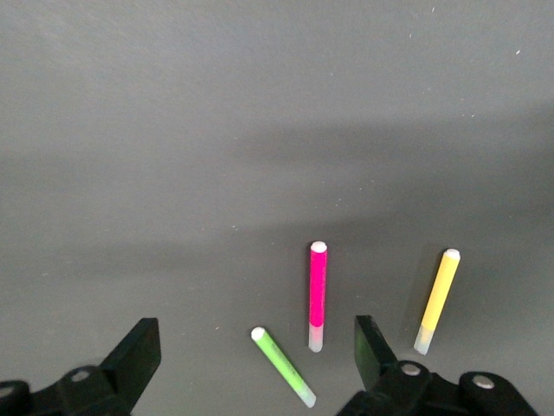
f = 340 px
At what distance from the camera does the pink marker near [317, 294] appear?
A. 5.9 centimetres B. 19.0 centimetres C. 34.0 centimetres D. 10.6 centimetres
C. 34.0 centimetres
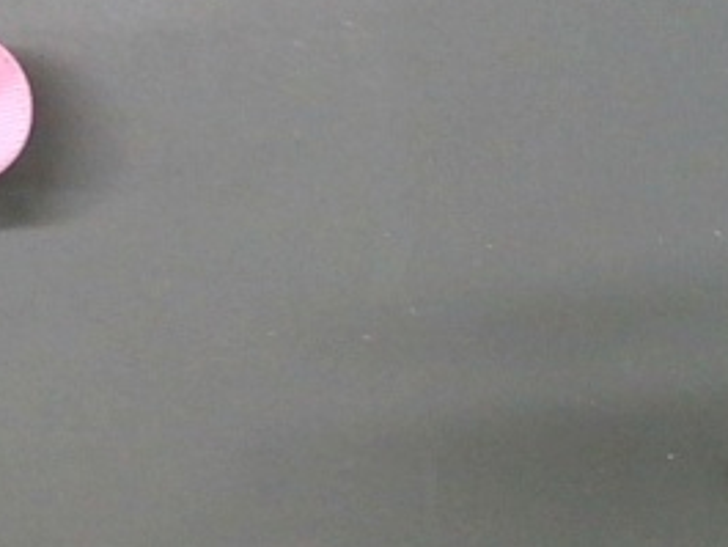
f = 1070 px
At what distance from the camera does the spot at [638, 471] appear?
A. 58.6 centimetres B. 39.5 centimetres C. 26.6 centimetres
A. 58.6 centimetres
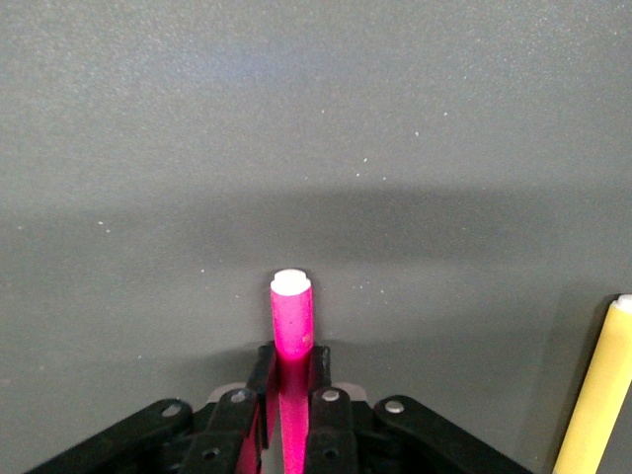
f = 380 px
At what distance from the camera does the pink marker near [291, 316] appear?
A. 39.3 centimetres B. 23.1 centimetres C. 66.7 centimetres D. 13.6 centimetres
D. 13.6 centimetres
